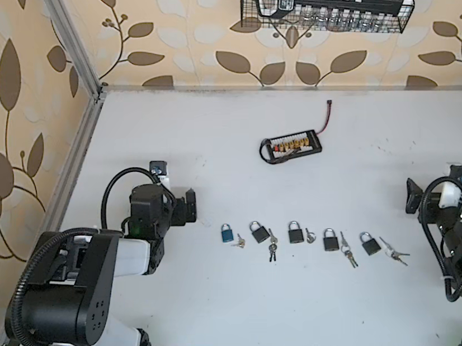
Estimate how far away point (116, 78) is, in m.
1.25
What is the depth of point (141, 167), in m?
0.84
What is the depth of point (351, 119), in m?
1.17
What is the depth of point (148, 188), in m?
0.77
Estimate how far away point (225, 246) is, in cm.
92.7
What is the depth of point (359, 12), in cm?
88.2
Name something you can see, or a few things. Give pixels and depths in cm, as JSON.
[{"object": "black padlock", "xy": [371, 245], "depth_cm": 91.9}, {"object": "black padlock near open shackle", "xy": [295, 235], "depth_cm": 93.5}, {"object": "black padlock", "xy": [331, 243], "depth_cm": 92.1}, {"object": "red black lead wire", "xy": [329, 102], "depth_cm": 119.4}]
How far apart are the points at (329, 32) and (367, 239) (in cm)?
55.3
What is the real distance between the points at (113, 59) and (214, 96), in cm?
30.9
